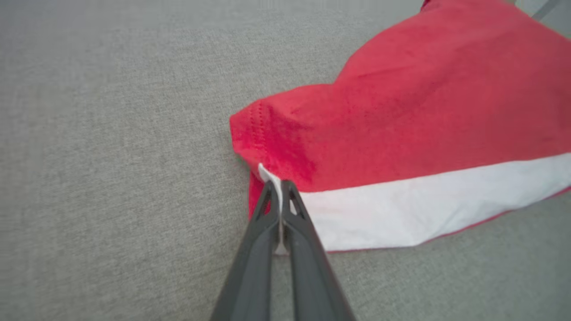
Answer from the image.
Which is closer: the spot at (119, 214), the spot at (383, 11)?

the spot at (119, 214)

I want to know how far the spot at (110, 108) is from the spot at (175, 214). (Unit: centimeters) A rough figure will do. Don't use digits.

eight centimetres

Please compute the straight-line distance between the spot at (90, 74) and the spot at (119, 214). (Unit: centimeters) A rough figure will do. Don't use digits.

eleven centimetres

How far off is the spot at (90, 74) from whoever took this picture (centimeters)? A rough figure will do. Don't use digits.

fourteen centimetres

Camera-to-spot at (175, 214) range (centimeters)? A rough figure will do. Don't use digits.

eleven centimetres

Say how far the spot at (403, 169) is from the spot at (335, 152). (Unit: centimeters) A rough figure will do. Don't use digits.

four centimetres

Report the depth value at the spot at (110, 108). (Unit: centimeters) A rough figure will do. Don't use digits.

thirteen centimetres

